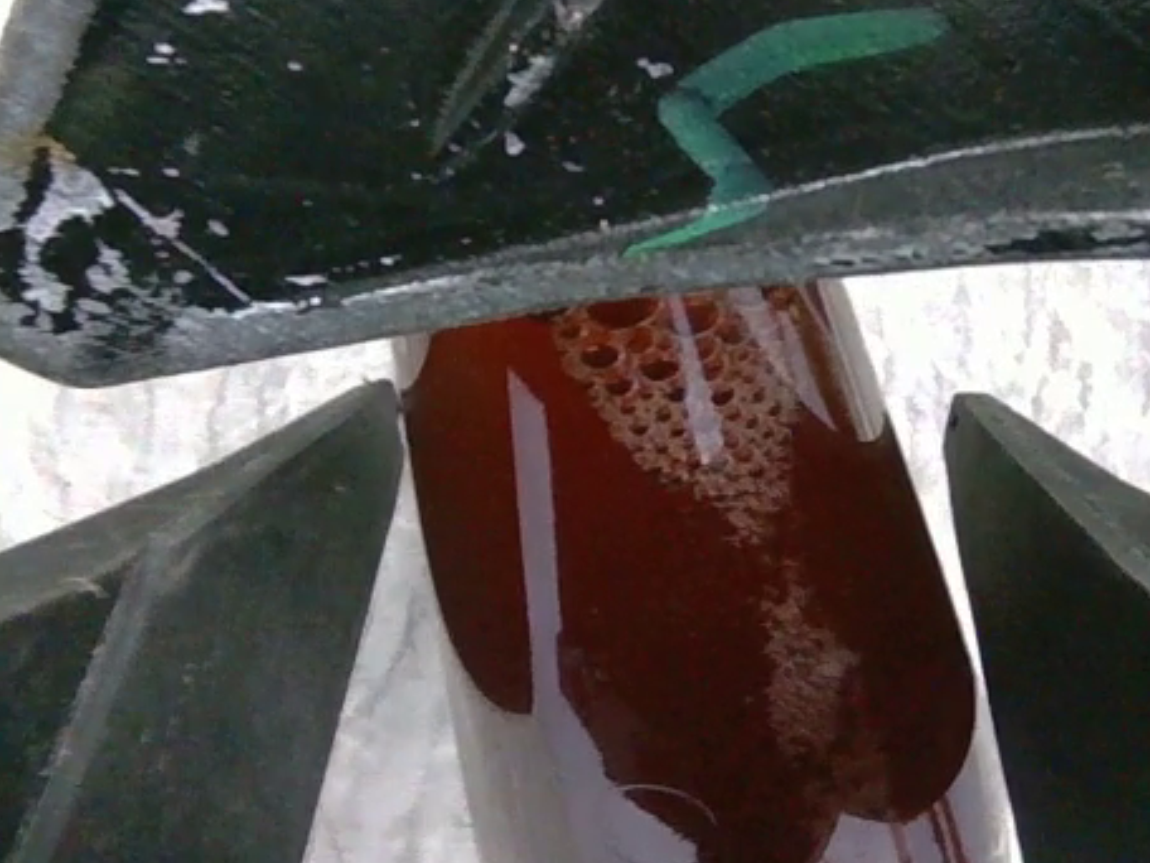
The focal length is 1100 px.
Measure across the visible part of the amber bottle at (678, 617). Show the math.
Real size ~ 4.9 cm
Edges: (453, 656), (938, 574)
Apparent size = sqrt((938 - 453)**2 + (656 - 574)**2) = 492 px
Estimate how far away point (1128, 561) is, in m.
0.09
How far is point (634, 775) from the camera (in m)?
0.10
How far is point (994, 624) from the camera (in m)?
0.12
